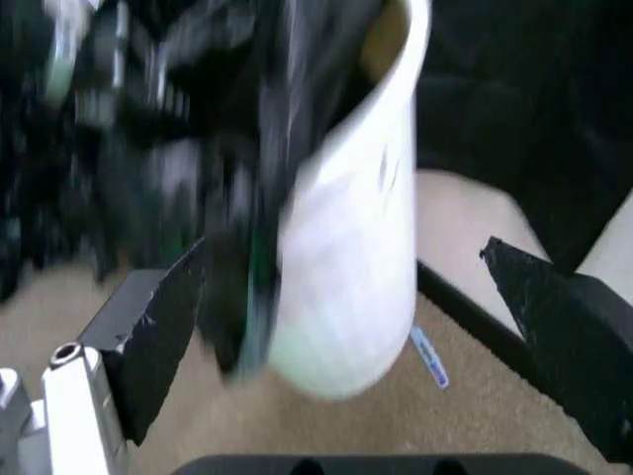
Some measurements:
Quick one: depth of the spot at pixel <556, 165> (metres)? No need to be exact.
around 0.38 metres
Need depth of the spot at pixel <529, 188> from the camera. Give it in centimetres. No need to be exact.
around 42 centimetres
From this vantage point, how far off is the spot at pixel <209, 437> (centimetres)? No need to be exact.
around 47 centimetres
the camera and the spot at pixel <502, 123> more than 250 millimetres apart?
yep
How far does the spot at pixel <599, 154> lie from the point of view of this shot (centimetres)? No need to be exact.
around 33 centimetres
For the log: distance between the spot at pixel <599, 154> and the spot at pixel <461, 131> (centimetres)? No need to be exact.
around 16 centimetres
